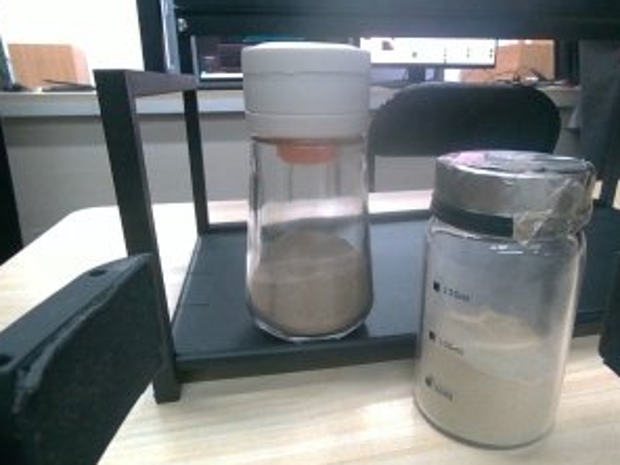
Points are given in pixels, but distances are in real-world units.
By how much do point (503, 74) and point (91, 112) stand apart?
198.5cm

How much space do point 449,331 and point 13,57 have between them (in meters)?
4.661

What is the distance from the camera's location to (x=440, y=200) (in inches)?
7.17

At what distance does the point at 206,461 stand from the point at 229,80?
203.8 centimetres

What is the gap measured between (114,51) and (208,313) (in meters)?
3.630

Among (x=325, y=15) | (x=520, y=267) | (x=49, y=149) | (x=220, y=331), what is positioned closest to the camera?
(x=520, y=267)

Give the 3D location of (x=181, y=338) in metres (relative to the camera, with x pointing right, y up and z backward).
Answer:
(-0.076, -0.063, -0.275)

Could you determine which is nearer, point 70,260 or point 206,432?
point 206,432

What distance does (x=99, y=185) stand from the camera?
5.701 feet

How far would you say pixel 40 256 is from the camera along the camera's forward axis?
18.78 inches

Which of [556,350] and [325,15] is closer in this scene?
[556,350]

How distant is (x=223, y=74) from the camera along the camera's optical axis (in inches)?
80.93

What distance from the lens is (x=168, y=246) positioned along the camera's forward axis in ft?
1.567

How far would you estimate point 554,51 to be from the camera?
7.115 ft

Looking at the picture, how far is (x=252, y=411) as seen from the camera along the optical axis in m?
0.235

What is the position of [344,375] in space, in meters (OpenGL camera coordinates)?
(0.020, -0.083, -0.262)

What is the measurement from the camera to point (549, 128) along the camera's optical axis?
3.834ft

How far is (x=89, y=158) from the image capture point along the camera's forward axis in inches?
67.13

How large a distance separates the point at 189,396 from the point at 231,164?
1.587 metres

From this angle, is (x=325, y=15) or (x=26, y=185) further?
(x=26, y=185)

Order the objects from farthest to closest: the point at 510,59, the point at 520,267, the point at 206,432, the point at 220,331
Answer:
1. the point at 510,59
2. the point at 220,331
3. the point at 206,432
4. the point at 520,267

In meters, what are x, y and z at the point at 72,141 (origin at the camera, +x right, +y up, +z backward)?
(-0.850, 0.326, -1.682)

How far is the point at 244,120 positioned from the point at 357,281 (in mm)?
1572
